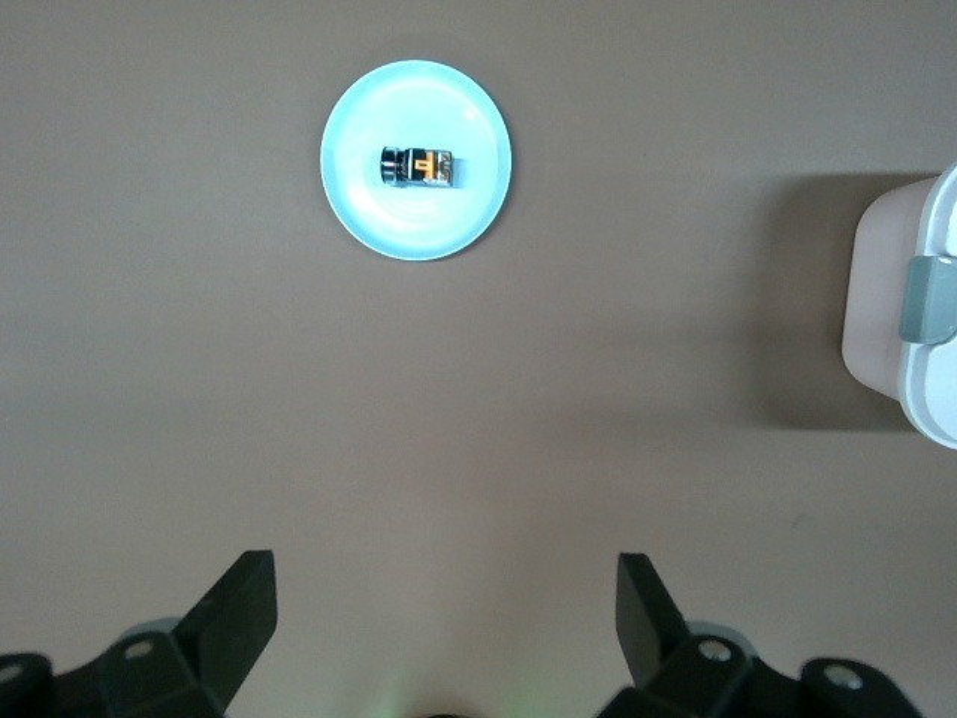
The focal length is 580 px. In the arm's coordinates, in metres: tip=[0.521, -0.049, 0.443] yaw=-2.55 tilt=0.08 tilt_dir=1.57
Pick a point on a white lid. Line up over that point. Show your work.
White lid: at (929, 365)
Spot straight below the gripper: (491, 360)
Error right in the picture ≈ 0.337 m
Error up in the picture ≈ 0.014 m
Picture right, in the arm's axes = (cos(yaw), sin(yaw)) = (cos(-2.55), sin(-2.55)) = (-0.830, -0.558)
Picture up, in the arm's axes = (-sin(yaw), cos(yaw)) = (0.558, -0.830)
Move = error right × picture right + error up × picture up = 0.337 × (-0.830, -0.558) + 0.014 × (0.558, -0.830) = (-0.272, -0.200) m
New position = tip + move = (0.521, -0.049) + (-0.272, -0.200) = (0.249, -0.249) m
Length of the move = √((-0.272)² + (-0.200)²) = 0.338 m
Lined up already (within 0.02 m)? 0.338 ≥ 0.02, so no
